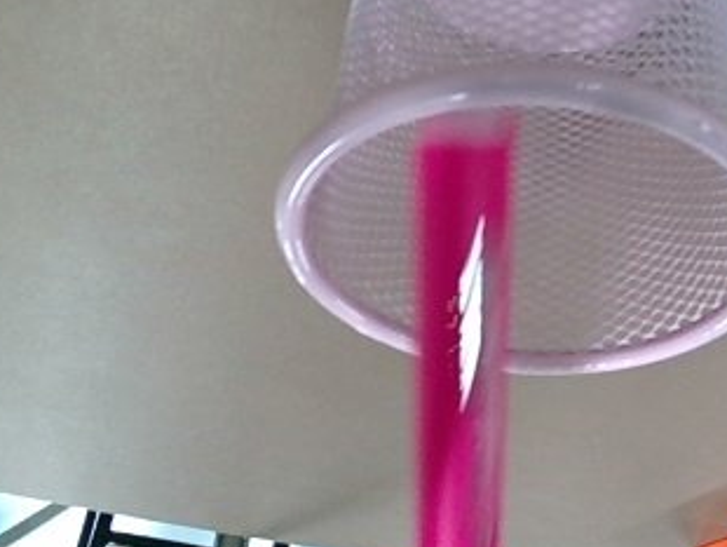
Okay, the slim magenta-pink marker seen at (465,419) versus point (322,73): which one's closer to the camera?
the slim magenta-pink marker seen at (465,419)
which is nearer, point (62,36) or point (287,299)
point (62,36)
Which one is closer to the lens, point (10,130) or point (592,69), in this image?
point (592,69)
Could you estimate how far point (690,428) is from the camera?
about 43.1 cm
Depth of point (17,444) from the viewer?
about 56.2 cm
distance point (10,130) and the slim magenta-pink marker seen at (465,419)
about 22.0 cm
